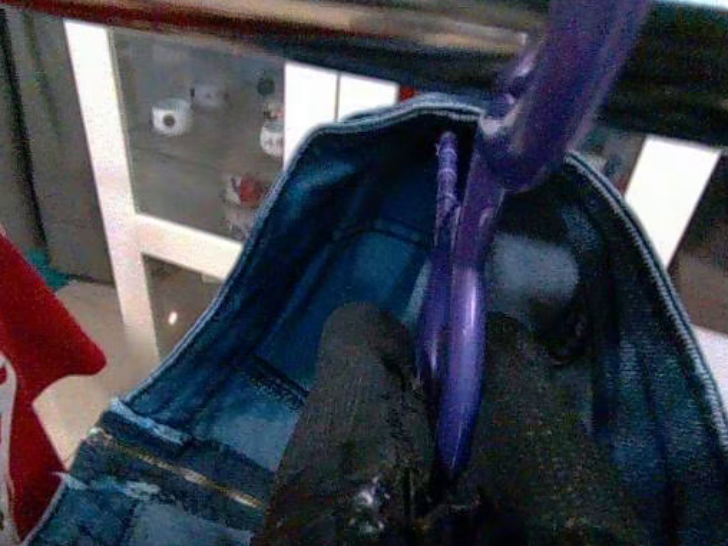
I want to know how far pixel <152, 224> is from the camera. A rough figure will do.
82 cm

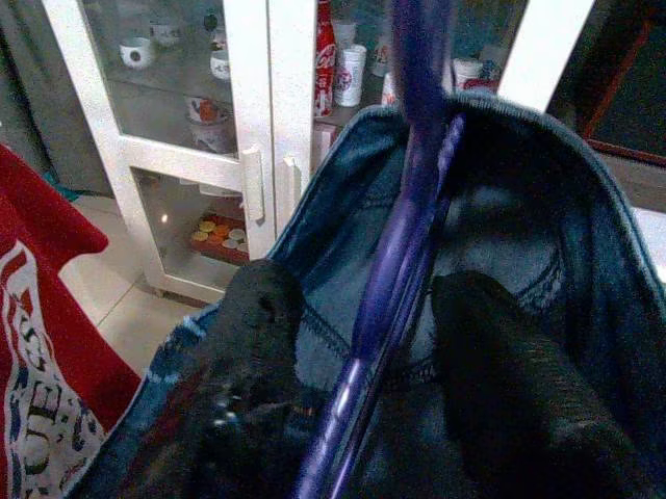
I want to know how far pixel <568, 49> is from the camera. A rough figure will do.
45 cm

